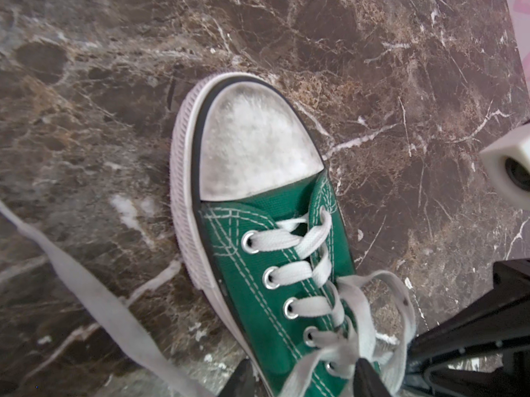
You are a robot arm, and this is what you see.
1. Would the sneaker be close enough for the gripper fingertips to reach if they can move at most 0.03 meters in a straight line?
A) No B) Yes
A
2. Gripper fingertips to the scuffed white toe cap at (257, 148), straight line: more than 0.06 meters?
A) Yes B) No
A
